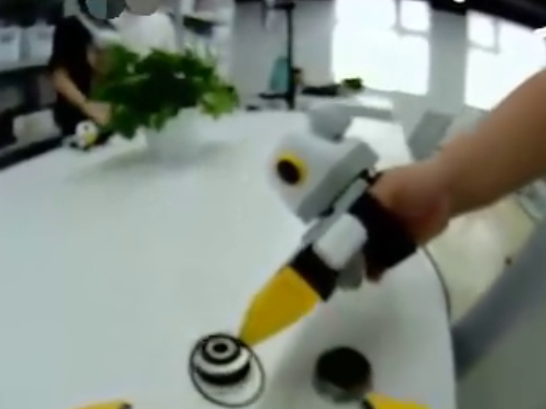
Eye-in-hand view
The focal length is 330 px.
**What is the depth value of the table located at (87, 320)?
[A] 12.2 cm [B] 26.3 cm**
[B]

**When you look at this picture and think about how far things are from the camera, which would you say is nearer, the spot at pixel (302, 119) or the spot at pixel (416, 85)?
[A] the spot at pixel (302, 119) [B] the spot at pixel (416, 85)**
[A]

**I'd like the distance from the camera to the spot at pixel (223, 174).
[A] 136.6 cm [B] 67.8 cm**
[B]

